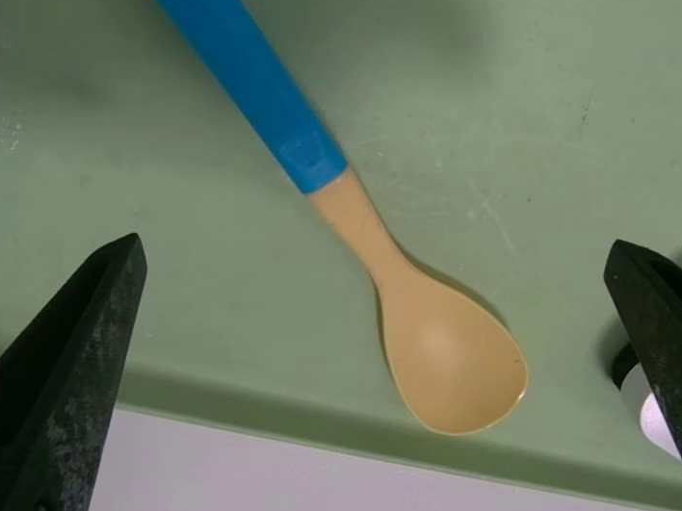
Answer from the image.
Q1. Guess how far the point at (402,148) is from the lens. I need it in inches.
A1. About 6.9 inches.

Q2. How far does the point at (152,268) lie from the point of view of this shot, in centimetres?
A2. About 17.8 centimetres.

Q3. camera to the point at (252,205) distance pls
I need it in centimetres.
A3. About 17.5 centimetres.

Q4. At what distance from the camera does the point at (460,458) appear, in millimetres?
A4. About 226 millimetres.

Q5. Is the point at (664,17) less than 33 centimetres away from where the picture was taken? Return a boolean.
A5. True

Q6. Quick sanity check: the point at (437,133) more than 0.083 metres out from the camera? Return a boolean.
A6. True

